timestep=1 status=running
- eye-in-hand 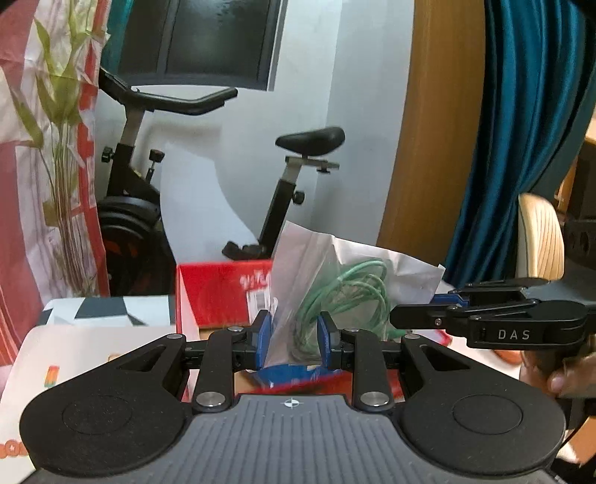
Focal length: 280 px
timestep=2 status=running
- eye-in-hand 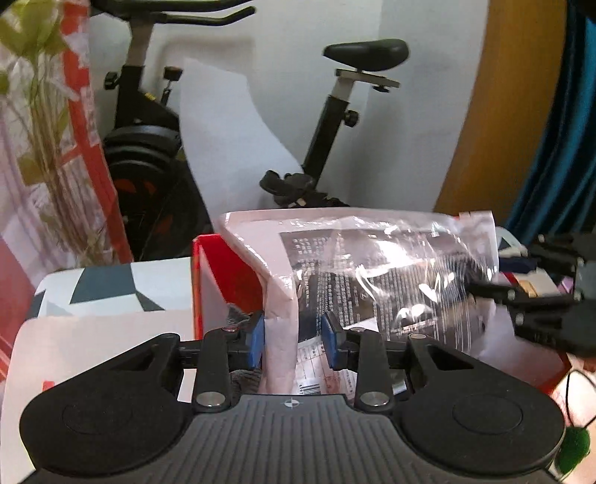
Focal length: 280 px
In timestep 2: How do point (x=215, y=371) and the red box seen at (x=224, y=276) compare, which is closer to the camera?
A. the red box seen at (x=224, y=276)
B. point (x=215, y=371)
B
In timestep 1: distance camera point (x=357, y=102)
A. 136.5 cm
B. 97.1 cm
B
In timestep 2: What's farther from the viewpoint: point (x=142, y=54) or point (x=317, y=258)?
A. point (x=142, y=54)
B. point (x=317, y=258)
A
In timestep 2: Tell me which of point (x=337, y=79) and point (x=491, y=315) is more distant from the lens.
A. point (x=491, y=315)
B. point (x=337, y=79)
B
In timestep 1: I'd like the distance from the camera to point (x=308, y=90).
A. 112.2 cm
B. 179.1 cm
A
